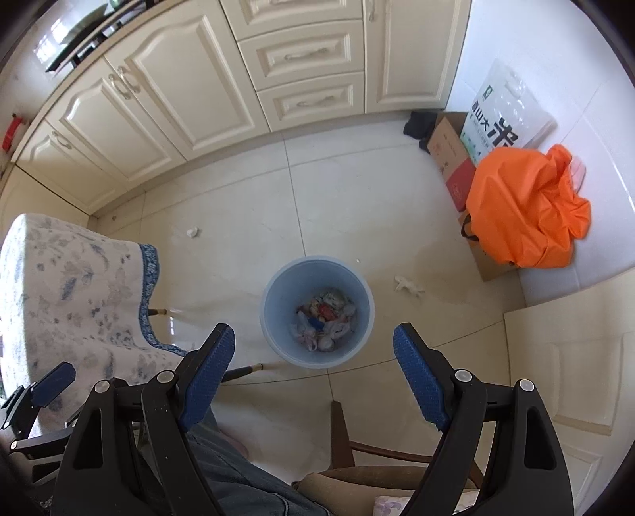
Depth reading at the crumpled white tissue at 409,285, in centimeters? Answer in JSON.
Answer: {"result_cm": 71.4}
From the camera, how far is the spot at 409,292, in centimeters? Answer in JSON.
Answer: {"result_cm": 72.5}
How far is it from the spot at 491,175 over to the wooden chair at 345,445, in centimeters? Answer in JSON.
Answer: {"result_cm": 65.3}
